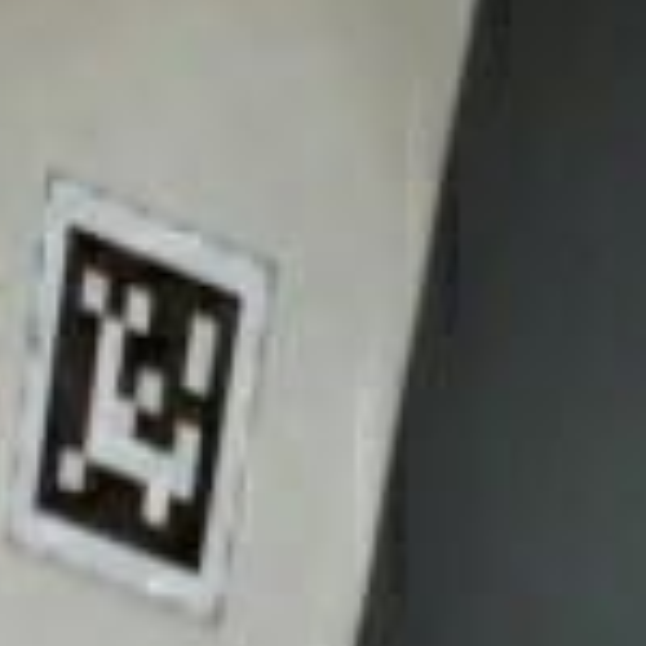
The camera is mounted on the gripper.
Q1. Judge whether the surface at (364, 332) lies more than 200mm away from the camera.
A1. Nope.

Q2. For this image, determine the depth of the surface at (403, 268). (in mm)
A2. 118

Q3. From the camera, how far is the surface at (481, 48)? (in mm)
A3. 146

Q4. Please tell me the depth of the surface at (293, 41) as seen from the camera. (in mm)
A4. 114

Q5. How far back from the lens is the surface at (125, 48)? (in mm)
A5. 112

